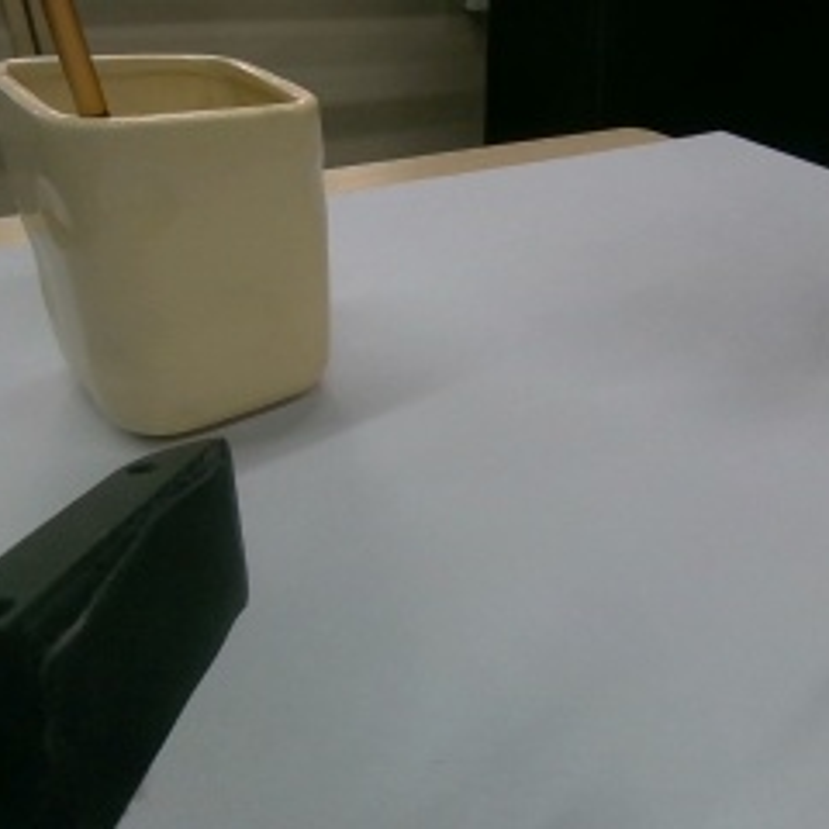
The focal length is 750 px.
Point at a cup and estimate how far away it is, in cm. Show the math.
Location: (167, 191)
Edges: (37, 250), (327, 231)
Span in the image = sqrt((327 - 37)^2 + (250 - 231)^2) = 291 px
Actual span ≈ 9.0 cm
Depth = focal length * actual span / span in the image = 750 * 9.0 / 291 = 23.2 cm
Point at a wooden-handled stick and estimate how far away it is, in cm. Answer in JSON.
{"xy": [91, 98], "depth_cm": 19.6}
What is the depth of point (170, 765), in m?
0.171
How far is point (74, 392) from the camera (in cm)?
28.1
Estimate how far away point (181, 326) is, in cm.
23.7
